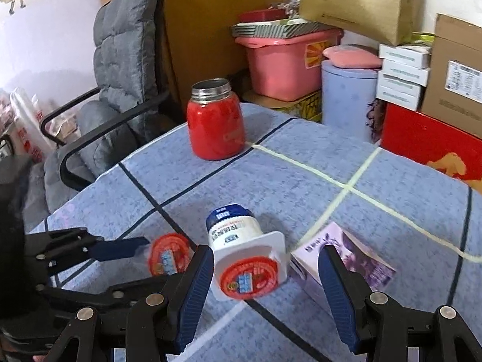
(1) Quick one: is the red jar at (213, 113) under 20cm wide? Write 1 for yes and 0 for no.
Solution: 1
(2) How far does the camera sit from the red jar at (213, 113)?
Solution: 30.6cm.
